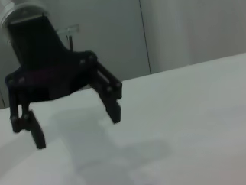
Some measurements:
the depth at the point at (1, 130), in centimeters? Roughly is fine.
73 cm, roughly.
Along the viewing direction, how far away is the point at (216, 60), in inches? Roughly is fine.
36 in or so.
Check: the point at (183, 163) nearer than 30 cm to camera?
no
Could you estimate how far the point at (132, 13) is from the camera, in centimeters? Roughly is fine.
Approximately 195 cm.
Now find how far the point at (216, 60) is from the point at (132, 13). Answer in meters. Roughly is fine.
1.08 m
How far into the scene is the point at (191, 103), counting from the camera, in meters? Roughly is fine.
Around 0.74 m.
